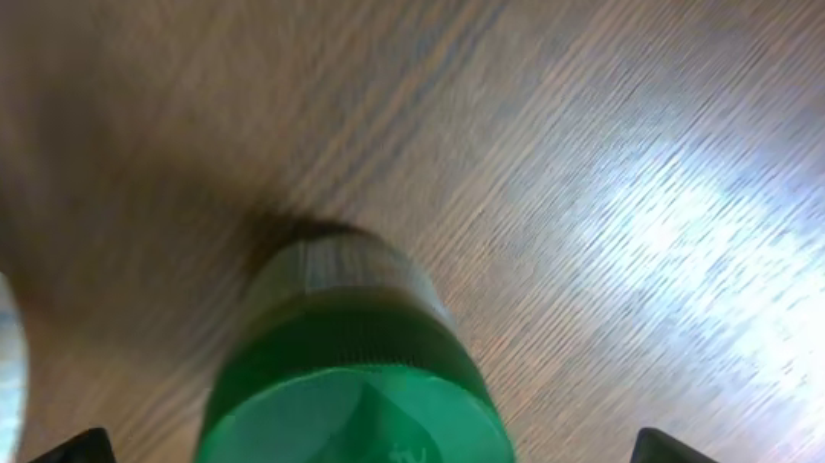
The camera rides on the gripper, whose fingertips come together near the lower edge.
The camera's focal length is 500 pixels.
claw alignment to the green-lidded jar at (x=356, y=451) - 0.4 cm to the left, 0.2 cm up.
